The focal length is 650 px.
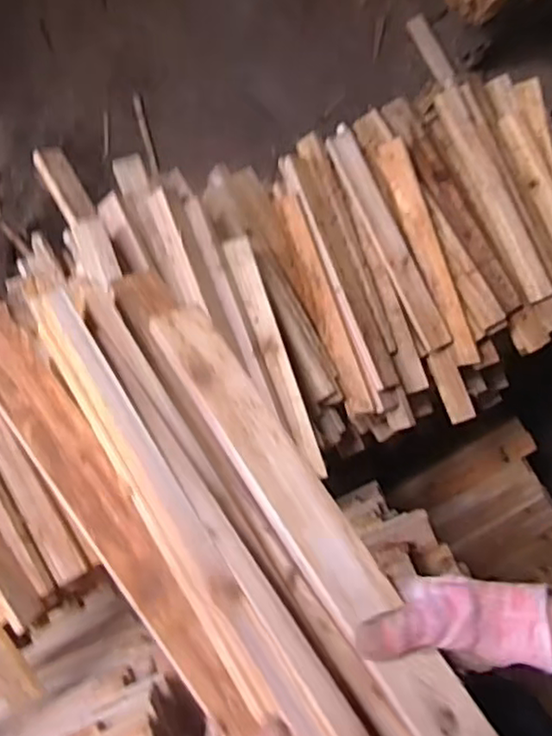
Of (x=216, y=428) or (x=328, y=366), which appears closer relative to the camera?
(x=216, y=428)

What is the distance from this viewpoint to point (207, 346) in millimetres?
599

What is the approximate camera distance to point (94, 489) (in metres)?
0.54

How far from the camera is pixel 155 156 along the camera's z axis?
2188 millimetres

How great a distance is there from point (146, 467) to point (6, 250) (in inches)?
73.10

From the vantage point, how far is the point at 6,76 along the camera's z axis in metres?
2.13

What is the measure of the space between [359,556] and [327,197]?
1.00 metres

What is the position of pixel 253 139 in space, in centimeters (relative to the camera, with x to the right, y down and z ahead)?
(-7.7, -77.3, 220.0)

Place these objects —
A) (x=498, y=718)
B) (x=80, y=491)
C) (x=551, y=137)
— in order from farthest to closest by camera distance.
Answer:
(x=551, y=137) > (x=498, y=718) > (x=80, y=491)

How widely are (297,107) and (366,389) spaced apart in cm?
131.0

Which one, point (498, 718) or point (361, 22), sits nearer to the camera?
point (498, 718)

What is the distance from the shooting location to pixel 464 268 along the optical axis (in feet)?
4.46

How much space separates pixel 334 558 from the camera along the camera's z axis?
1.680 ft

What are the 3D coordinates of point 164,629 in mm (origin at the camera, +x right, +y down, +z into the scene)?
(-84, 196, 494)

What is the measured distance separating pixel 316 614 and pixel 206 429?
17.5 cm

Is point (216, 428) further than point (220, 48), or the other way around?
point (220, 48)

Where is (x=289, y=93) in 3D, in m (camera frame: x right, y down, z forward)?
(0.046, -0.937, 2.223)

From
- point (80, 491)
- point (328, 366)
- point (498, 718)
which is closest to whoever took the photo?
point (80, 491)

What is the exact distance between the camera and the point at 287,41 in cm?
221.7

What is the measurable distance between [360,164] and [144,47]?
117.9 centimetres

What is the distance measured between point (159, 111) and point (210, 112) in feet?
0.55

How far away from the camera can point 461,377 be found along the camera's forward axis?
142.2 cm

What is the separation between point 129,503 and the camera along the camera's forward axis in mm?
538
